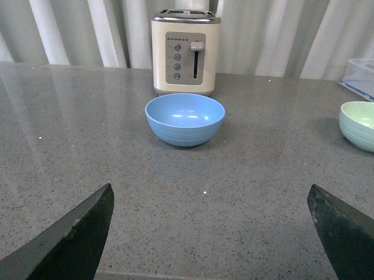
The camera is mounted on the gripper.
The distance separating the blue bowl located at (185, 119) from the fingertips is 36.2 centimeters.
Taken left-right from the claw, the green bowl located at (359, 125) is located 27.6 centimeters to the right.
